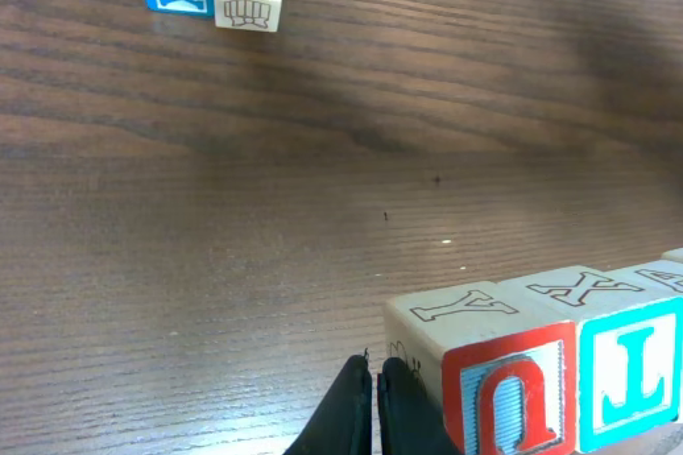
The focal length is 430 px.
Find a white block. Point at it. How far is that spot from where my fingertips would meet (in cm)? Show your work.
Where the fingertips would meet: pixel (373, 379), depth ≈ 9.5 cm
White block: pixel (240, 11), depth ≈ 20.2 cm
Ahead = object depth - fingertip depth = 20.2 - 9.5 = 10.7 cm
Right of the fingertips ≈ -6.4 cm
Down from the fingertips ≈ -13.7 cm
Distance = √(ahead² + right² + down²) = √(10.7² + (-6.4)² + (-13.7)²) = 18.5 cm
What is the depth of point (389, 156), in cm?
23.5
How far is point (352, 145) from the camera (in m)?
0.229
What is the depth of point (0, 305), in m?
0.173
